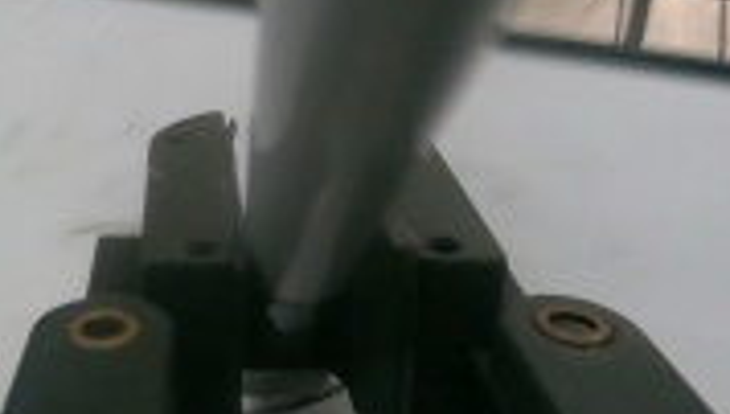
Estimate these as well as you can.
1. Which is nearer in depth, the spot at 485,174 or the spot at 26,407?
The spot at 26,407.
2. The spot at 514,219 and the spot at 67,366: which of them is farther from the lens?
The spot at 514,219.
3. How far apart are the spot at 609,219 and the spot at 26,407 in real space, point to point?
About 86 mm.
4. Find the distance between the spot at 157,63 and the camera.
About 144 mm.
